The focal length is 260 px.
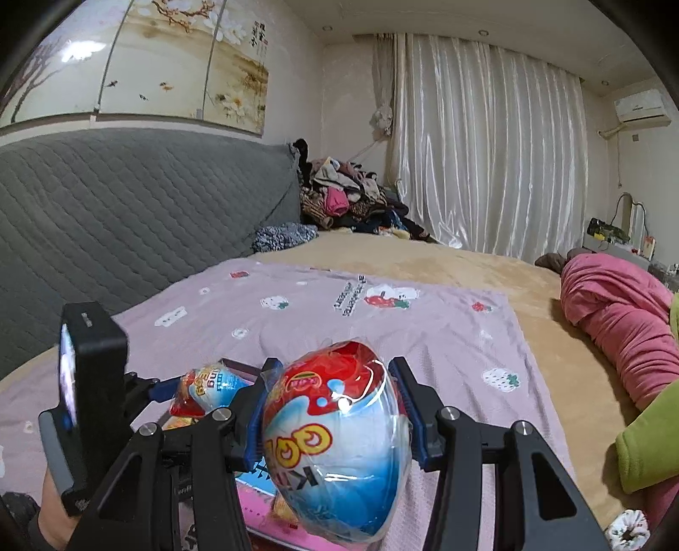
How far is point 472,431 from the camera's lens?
6.1 cm

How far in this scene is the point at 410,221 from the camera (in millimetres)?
2016

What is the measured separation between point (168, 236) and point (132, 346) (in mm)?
485

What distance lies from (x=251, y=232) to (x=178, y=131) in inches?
24.51

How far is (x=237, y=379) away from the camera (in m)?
0.203

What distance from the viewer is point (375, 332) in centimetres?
52.8

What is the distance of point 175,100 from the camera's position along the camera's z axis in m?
0.771

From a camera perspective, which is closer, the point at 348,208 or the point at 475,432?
the point at 475,432

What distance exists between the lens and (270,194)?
4.377 ft

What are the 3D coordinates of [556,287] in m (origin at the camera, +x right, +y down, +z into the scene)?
(0.977, -0.039, 0.855)

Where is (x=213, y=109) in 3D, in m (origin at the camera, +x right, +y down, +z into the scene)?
(-0.662, -1.005, 1.020)

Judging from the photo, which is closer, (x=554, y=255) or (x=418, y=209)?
(x=554, y=255)

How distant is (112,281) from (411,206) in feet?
7.525

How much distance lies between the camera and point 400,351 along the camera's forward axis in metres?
0.462

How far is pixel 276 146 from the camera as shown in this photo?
5.057ft

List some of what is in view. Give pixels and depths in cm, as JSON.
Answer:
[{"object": "box", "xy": [267, 509], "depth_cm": 20.4}]

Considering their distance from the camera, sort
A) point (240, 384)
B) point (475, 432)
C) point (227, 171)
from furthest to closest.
1. point (227, 171)
2. point (240, 384)
3. point (475, 432)

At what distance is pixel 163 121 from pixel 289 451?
1.336 metres
